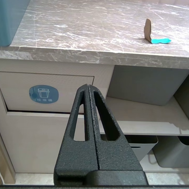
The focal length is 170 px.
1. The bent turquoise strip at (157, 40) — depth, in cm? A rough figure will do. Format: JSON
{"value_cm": 51}
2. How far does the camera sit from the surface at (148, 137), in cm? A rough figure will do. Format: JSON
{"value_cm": 96}
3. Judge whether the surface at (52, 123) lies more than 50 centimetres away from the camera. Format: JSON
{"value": true}
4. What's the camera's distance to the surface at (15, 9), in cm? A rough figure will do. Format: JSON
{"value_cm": 41}
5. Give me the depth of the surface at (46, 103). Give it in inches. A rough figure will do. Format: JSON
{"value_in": 25}
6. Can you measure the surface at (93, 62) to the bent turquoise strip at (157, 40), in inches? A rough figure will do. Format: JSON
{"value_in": 8}
